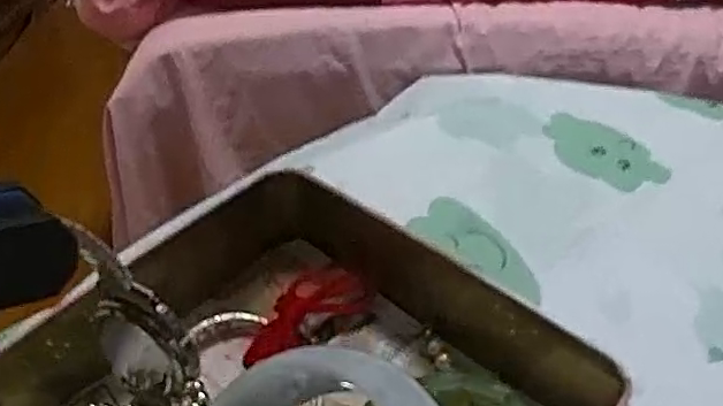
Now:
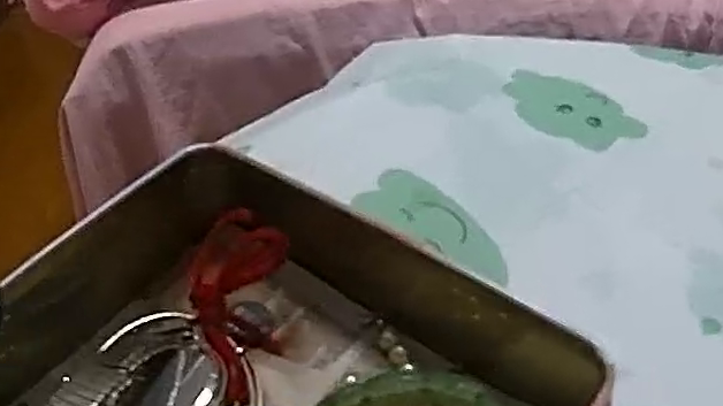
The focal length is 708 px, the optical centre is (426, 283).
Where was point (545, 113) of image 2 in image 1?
[579, 154]
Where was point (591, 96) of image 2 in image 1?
[622, 140]
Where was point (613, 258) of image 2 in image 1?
[632, 288]
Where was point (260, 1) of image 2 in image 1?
[307, 20]
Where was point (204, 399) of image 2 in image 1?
hidden
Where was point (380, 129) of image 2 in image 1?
[430, 159]
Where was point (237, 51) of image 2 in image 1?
[282, 66]
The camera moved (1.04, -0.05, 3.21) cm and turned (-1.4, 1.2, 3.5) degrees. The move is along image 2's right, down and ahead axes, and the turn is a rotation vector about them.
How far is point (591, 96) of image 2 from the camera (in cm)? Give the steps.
Match in image 1: (622, 140)
Lens distortion: too large to triangulate
Depth by eye: about 30.5 cm
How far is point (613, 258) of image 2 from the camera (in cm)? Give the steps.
Match in image 1: (632, 288)
Lens distortion: too large to triangulate
Depth by eye: about 24.4 cm
